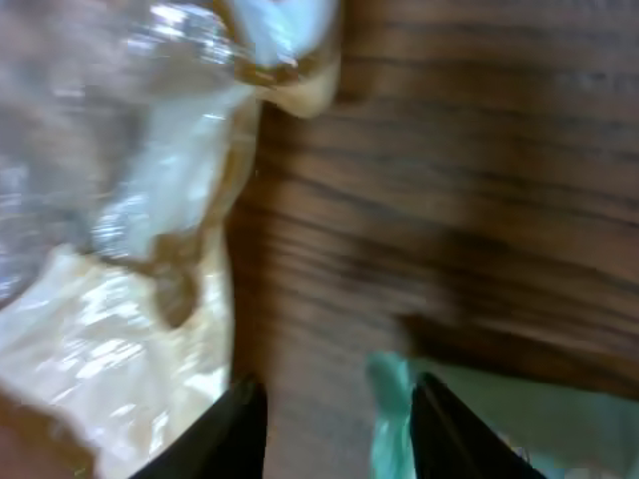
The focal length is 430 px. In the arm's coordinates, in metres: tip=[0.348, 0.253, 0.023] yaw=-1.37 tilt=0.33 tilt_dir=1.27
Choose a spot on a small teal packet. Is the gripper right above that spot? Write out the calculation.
Small teal packet: pixel (587, 434)
Where the gripper would land: (366, 336)
Gap right in the image ~ 0.057 m
Gap up in the image ~ -0.015 m
Image right, in the arm's axes = (cos(yaw), sin(yaw)) = (cos(-1.37), sin(-1.37)) = (0.199, -0.980)
Image up, in the arm's axes = (-sin(yaw), cos(yaw)) = (0.980, 0.199)
Move = gap right * image right + gap up * image up = 0.057 * (0.199, -0.980) + (-0.015) * (0.980, 0.199) = (-0.003, -0.059) m
Goal = tip + move = (0.348, 0.253) + (-0.003, -0.059) = (0.345, 0.194) m
Length of the move = sqrt((-0.003)**2 + (-0.059)**2) = 0.059 m
Lined up (within 0.02 m)? 0.059 >= 0.02, so no
